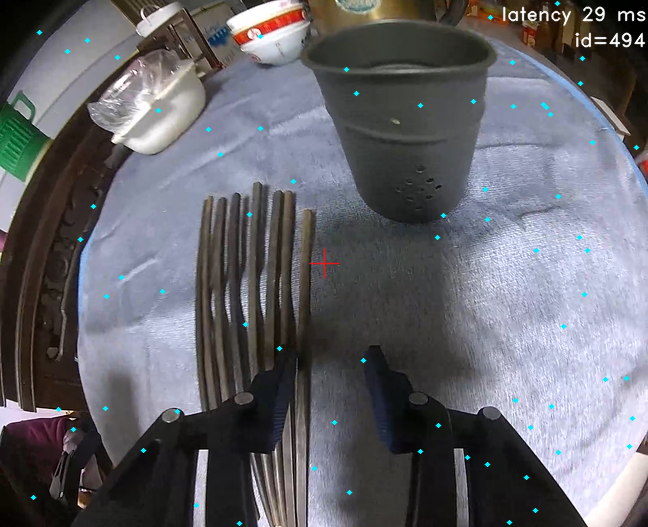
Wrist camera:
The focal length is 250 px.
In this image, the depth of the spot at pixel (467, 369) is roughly 113 mm.
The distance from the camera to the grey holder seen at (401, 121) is 73 mm.
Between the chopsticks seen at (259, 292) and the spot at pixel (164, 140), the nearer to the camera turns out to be the chopsticks seen at (259, 292).
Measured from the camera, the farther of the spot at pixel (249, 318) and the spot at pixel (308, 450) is the spot at pixel (249, 318).
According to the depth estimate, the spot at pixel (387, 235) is 145 mm from the camera.
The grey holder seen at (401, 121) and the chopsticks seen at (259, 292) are 127 mm apart.
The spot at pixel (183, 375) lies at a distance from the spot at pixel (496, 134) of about 317 mm.
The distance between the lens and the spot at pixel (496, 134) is 141 mm.
